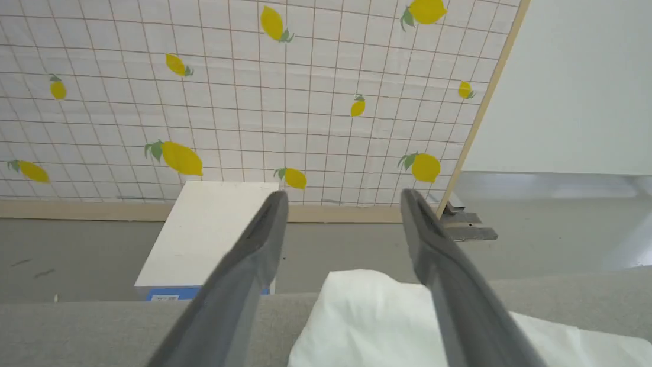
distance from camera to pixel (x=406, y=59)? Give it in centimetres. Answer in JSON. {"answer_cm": 57.8}
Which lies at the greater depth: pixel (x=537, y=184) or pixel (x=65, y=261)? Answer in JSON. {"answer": "pixel (x=537, y=184)"}
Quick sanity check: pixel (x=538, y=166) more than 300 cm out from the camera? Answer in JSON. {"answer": false}
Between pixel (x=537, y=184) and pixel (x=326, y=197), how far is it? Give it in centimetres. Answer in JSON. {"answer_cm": 88.9}
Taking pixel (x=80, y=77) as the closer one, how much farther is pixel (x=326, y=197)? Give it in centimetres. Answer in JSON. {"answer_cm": 23.3}
